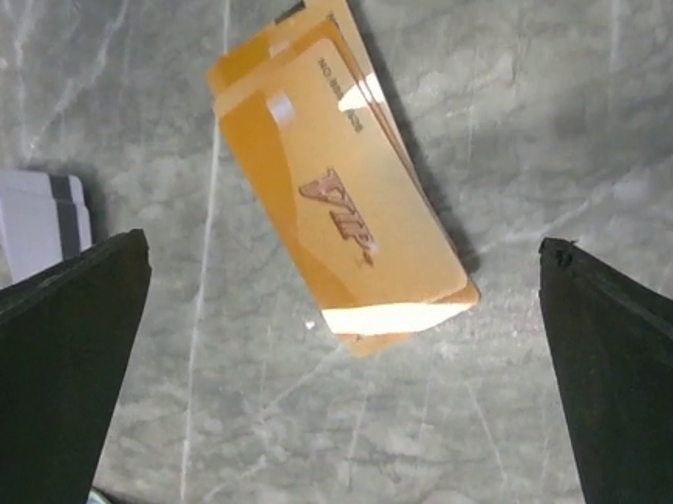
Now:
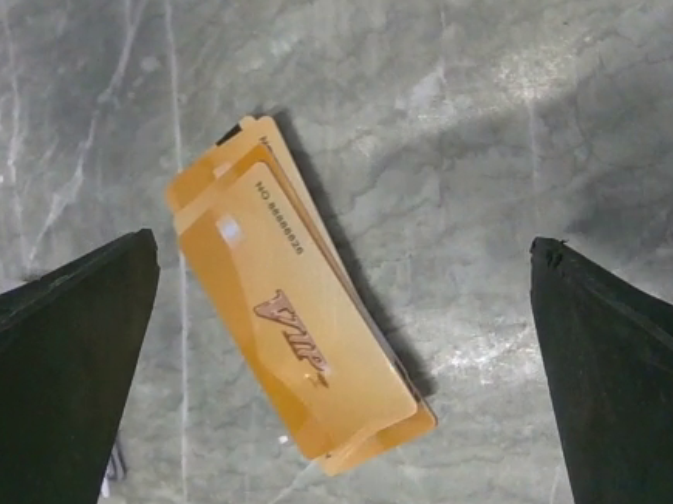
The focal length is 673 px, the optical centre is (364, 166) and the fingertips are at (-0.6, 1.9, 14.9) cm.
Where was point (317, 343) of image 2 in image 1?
[367, 222]
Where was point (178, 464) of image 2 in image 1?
[186, 357]
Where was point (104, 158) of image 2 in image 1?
[135, 39]
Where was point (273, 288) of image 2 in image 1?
[324, 167]
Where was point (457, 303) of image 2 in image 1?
[516, 180]
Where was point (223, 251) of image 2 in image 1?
[270, 131]
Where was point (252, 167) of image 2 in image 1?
[315, 44]
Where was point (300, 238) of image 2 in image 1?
[361, 116]
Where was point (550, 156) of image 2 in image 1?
[629, 36]
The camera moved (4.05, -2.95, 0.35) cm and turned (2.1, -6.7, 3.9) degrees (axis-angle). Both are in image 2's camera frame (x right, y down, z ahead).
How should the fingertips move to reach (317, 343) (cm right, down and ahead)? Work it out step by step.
In image 1: (367, 222)
Lens distortion: small
Without the rotation = (367, 222) rotated by (-2.1, 6.7, -3.9) degrees = (451, 244)
Shift in x = 451 - 317 = 134 px
Pixels from centre = 451 - 364 = 87 px
Depth = (focal length * move right - pixels from centre * move ahead) / shift = (673 * 4.05 - 87 * 0.35) / 134 = (2725.65 - 30.45) / 134 = 2695.2 / 134 = 20.1 cm
Right of the camera = (x - centre x) * depth / focal length = (317 - 364) * 20.1 / 673 = -1.4 cm
Down from the camera = (y - centre y) * depth / focal length = (343 - 166) * 20.1 / 673 = 5.3 cm
Offset = (right, down, depth) - fingertips = (-1.4, 5.3, 20.1) - (-0.6, 1.9, 14.9) = (-0.8, 3.4, 5.2) cm
Between the fingers? no
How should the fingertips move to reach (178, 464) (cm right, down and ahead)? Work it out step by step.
In image 1: (186, 357)
Lens distortion: small
Without the rotation = (186, 357) rotated by (-2.1, 6.7, -3.9) degrees = (280, 388)
Shift in x = 280 - 178 = 102 px
Pixels from centre = 280 - 364 = -84 px
Depth = (focal length * move right - pixels from centre * move ahead) / shift = (673 * 4.05 - (-84) * 0.35) / 102 = (2725.65 - (-29.4)) / 102 = 2755.05 / 102 = 27.0 cm
Right of the camera = (x - centre x) * depth / focal length = (178 - 364) * 27.0 / 673 = -7.5 cm
Down from the camera = (y - centre y) * depth / focal length = (464 - 166) * 27.0 / 673 = 12.0 cm
Offset = (right, down, depth) - fingertips = (-7.5, 12.0, 27.0) - (-0.6, 1.9, 14.9) = (-6.9, 10.1, 12.1) cm
Between the fingers? no
